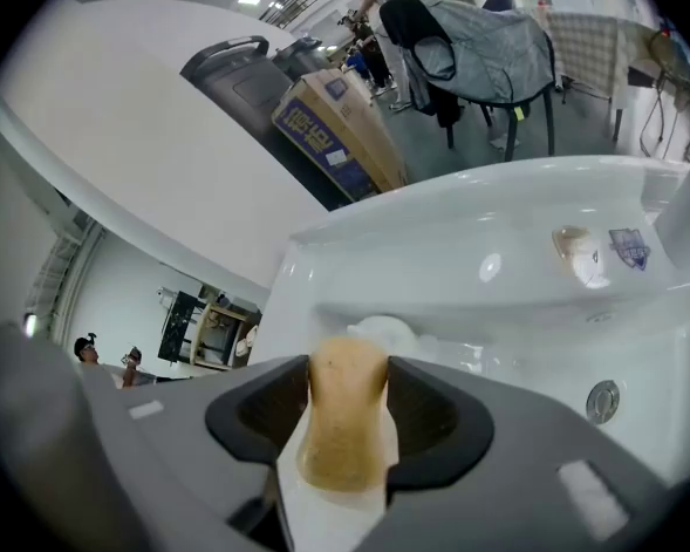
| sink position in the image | (464, 230) |
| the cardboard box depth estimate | 429 mm |
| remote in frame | No |
